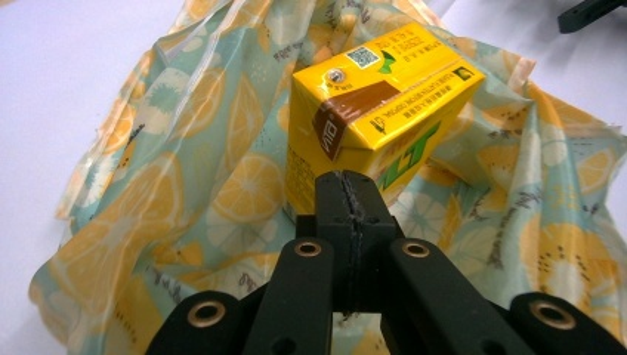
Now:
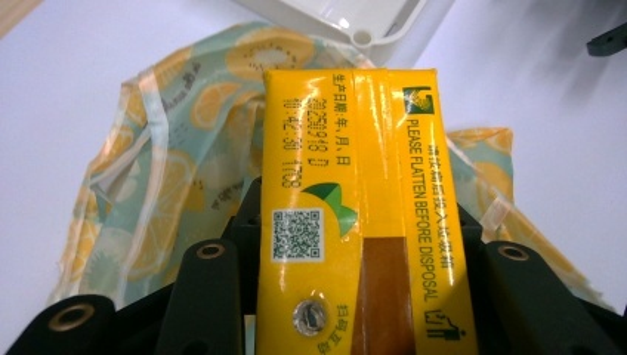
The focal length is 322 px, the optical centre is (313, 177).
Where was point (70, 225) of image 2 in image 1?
[114, 102]
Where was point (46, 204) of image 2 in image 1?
[89, 92]
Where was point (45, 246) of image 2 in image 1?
[81, 124]
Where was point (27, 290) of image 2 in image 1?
[56, 157]
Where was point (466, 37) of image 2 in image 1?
[467, 24]
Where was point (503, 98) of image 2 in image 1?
hidden
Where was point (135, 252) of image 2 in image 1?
[227, 25]
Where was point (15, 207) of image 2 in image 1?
[58, 91]
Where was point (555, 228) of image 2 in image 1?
hidden
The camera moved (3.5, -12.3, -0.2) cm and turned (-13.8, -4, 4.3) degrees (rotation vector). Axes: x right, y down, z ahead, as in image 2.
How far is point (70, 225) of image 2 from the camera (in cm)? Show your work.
Same point in image 1: (114, 102)
Lens distortion: small
Without the rotation = (114, 102) rotated by (13.8, 4, -4.3) degrees = (121, 35)
Shift in y = 35 - 225 = -190 px
Pixels from centre = 35 - 177 = -142 px
Depth = (focal length * move down - pixels from centre * move ahead) / shift = (322 * (-12.3) - (-142) * (-0.2)) / (-190) = (-3960.6 - 28.4) / (-190) = -3989 / (-190) = 21.0 cm
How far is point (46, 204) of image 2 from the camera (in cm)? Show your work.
Same point in image 1: (89, 92)
Lens distortion: small
Without the rotation = (89, 92) rotated by (13.8, 4, -4.3) degrees = (94, 26)
Shift in y = 26 - 204 = -178 px
Pixels from centre = 26 - 177 = -151 px
Depth = (focal length * move down - pixels from centre * move ahead) / shift = (322 * (-12.3) - (-151) * (-0.2)) / (-178) = (-3960.6 - 30.2) / (-178) = -3990.8 / (-178) = 22.4 cm
